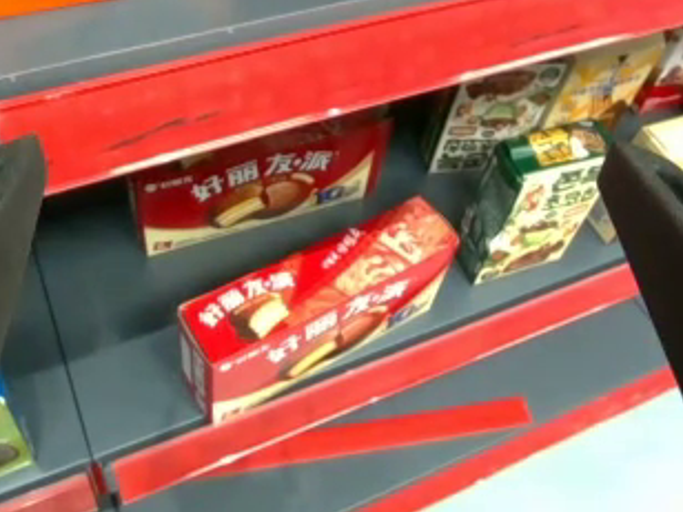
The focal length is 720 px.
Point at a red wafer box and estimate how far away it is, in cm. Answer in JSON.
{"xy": [311, 306], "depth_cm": 58.2}
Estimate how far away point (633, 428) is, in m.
1.207
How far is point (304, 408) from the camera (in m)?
0.653
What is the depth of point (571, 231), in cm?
71.3
